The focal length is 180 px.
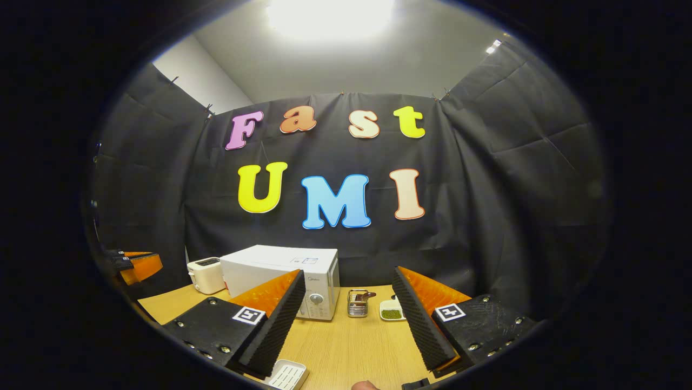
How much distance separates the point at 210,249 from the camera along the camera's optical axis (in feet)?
2.57

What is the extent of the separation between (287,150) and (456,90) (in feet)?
3.66

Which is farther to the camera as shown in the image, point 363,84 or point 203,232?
point 363,84

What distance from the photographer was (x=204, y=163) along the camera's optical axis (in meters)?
0.88

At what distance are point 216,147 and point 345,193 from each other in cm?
97.5

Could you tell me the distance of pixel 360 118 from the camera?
94.0cm

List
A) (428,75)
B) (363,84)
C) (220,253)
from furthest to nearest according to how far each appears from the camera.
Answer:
(363,84), (428,75), (220,253)

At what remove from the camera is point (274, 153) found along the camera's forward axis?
0.91 metres

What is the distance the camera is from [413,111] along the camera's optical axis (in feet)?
3.06

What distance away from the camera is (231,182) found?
0.87m

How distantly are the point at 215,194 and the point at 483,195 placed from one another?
1478 millimetres

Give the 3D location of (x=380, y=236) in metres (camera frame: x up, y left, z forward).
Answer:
(-0.217, -0.165, 0.834)

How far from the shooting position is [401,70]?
4.795 feet

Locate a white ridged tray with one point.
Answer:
(286, 375)

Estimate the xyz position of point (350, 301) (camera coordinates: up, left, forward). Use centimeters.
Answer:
(-39.3, -1.0, 49.2)

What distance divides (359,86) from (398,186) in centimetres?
191.0

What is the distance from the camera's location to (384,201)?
2.828 ft

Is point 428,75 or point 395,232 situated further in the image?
point 428,75
